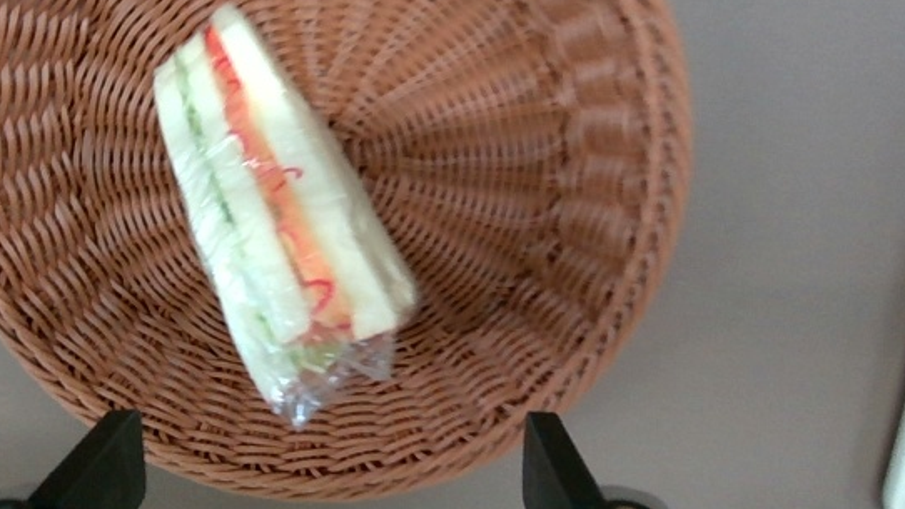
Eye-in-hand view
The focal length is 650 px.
For the tool tip to get to the sandwich, move it 2.4 centimeters to the left, 4.1 centimeters up and 5.2 centimeters forward.
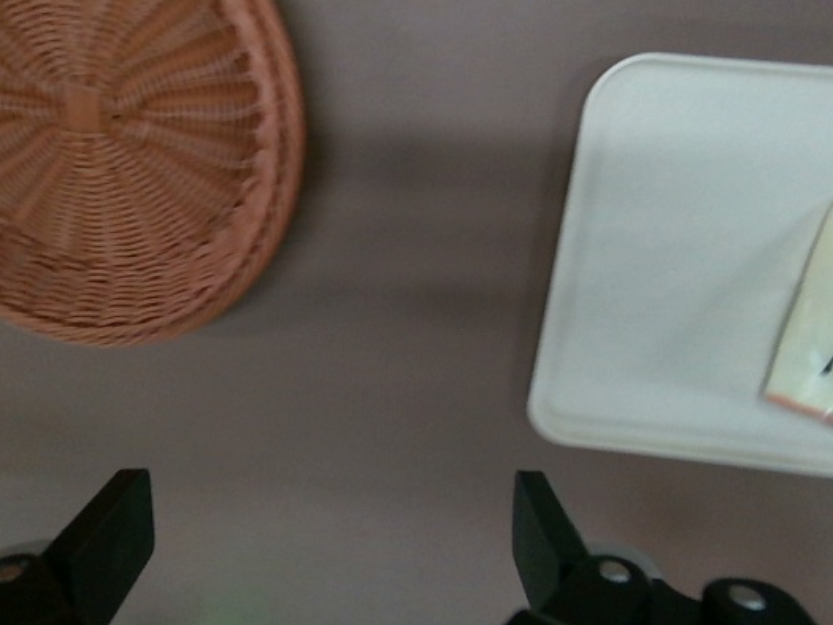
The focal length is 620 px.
For the tool tip to get to the tray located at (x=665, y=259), move it 19.5 centimeters to the right, 2.8 centimeters up and 23.7 centimeters forward.
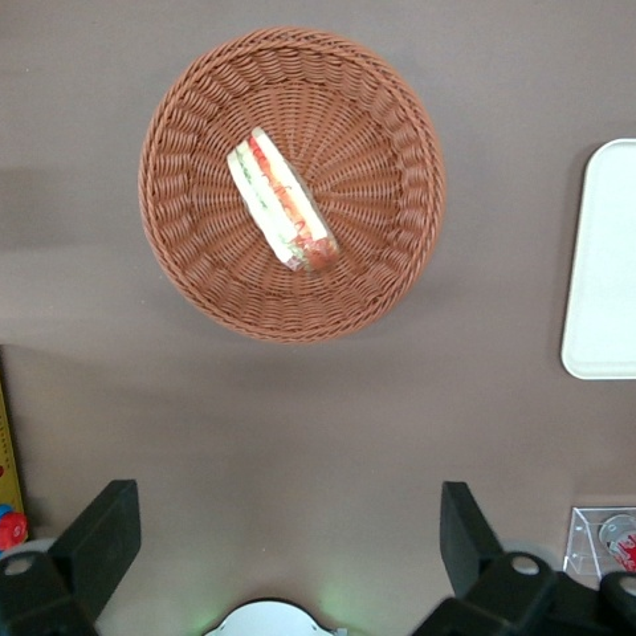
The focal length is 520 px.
For the tool tip to get to the basket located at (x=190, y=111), move it 12.1 centimeters to the left, 19.8 centimeters up and 36.3 centimeters forward.
